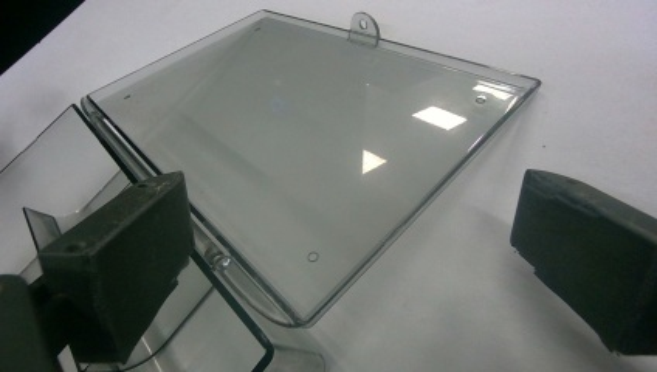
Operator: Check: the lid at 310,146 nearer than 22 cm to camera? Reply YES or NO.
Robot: YES.
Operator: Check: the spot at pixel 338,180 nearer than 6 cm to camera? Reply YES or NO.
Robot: NO.
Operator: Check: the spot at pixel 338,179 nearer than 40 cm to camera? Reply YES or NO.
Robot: YES.
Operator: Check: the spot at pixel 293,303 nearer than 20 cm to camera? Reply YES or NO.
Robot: YES.
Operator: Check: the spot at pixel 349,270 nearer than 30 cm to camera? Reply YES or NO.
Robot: YES.
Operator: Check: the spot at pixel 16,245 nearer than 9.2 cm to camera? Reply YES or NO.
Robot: NO.
